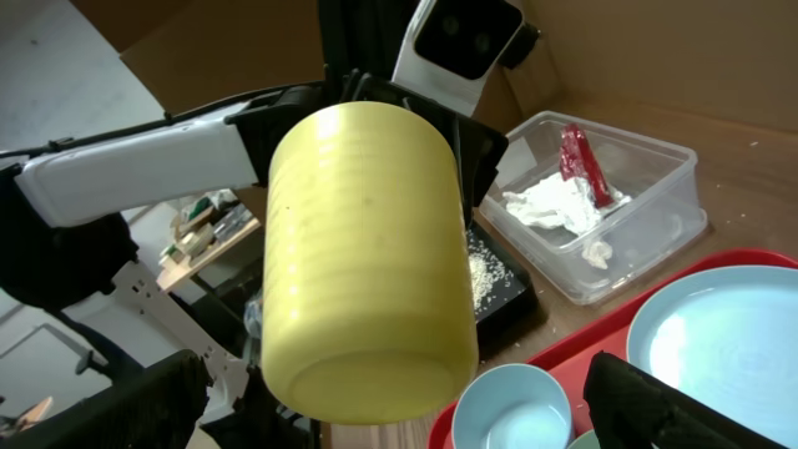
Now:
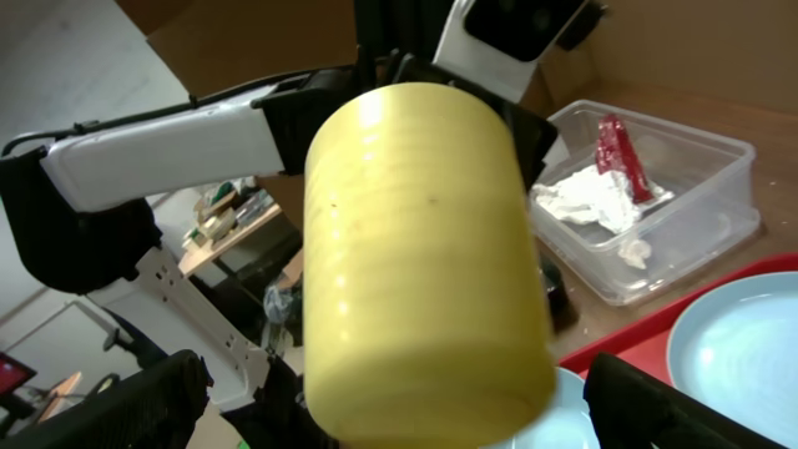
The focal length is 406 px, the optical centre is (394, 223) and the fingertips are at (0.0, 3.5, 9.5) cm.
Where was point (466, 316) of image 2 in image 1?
[393, 292]
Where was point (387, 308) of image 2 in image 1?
[327, 288]
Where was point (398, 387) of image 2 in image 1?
[336, 352]
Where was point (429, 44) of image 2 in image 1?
[389, 63]
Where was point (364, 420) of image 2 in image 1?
[310, 385]
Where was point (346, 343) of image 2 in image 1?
[294, 319]
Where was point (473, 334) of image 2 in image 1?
[398, 307]
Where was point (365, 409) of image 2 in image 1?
[310, 374]
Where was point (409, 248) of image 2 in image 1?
[346, 240]
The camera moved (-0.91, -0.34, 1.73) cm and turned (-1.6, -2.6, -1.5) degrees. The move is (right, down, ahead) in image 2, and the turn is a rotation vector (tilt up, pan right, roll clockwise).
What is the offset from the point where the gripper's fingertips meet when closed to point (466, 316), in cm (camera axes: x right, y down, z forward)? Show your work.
In image 1: (393, 292)
Lens distortion: small
Corrected for the turn = (393, 292) rotated by (1.6, 2.6, 1.5) degrees = (410, 281)
Parallax in x = 410 - 466 = -56 px
Pixels from centre = 410 - 394 = 16 px
Depth = (focal length * move right - pixels from centre * move ahead) / parallax = (406 * (-0.91) - 16 * 1.73) / (-56) = (-369.46 - 27.68) / (-56) = -397.14 / (-56) = 7.1 cm
Right of the camera = (x - centre x) * depth / focal length = (466 - 394) * 7.1 / 406 = 1.3 cm
Down from the camera = (y - centre y) * depth / focal length = (316 - 223) * 7.1 / 406 = 1.6 cm
Offset = (right, down, depth) - fingertips = (1.3, 1.6, 7.1) - (0.0, 3.5, 9.5) = (1.3, -1.9, -2.4) cm
Is that point where the fingertips would close? no
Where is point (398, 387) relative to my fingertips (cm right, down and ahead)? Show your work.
In image 1: (336, 352)
Lens distortion: small
Corrected for the turn = (336, 352) rotated by (1.6, 2.6, 1.5) degrees = (352, 338)
Parallax in y = 338 - 387 = -49 px
Pixels from centre = 338 - 223 = 115 px
Depth = (focal length * move down - pixels from centre * move ahead) / parallax = (406 * (-0.34) - 115 * 1.73) / (-49) = (-138.04 - 198.95) / (-49) = -336.99 / (-49) = 6.9 cm
Right of the camera = (x - centre x) * depth / focal length = (398 - 394) * 6.9 / 406 = 0.1 cm
Down from the camera = (y - centre y) * depth / focal length = (387 - 223) * 6.9 / 406 = 2.8 cm
Offset = (right, down, depth) - fingertips = (0.1, 2.8, 6.9) - (0.0, 3.5, 9.5) = (0.1, -0.7, -2.6) cm
Is that point where the fingertips would close? maybe
